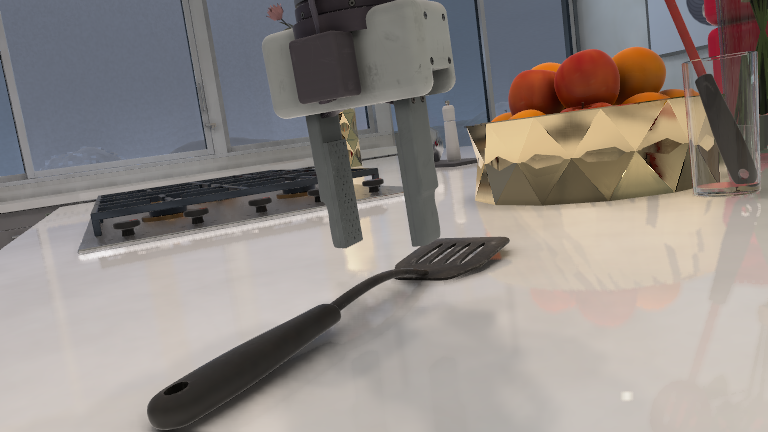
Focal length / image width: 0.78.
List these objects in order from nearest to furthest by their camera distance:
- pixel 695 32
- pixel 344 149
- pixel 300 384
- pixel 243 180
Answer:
pixel 300 384, pixel 344 149, pixel 243 180, pixel 695 32

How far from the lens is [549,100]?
0.783 meters

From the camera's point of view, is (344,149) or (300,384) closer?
(300,384)

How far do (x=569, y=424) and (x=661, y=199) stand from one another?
0.505 meters

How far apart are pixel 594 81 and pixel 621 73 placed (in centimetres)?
6.9

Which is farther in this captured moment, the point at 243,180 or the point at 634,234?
the point at 243,180

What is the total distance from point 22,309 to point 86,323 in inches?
4.98

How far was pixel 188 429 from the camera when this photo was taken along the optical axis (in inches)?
9.72

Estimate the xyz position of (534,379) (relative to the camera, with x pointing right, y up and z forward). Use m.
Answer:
(0.063, -0.068, 0.250)

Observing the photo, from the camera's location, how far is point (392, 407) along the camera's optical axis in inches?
9.51

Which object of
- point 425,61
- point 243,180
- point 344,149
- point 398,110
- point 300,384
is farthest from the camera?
point 243,180

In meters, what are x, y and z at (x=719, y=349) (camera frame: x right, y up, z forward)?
(0.142, -0.057, 0.254)

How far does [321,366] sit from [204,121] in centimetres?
404.9

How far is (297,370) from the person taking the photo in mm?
296

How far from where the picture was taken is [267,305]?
42.8 centimetres

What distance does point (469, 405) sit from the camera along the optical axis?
0.234 metres

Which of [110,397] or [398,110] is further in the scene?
[398,110]

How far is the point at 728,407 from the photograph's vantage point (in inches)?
8.15

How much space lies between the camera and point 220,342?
1.172ft

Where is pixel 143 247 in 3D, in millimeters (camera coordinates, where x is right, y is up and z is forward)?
(-334, -44, 832)

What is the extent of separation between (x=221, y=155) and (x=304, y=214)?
3.365 meters

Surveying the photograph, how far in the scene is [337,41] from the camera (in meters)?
0.324

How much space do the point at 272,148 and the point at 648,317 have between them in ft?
13.576
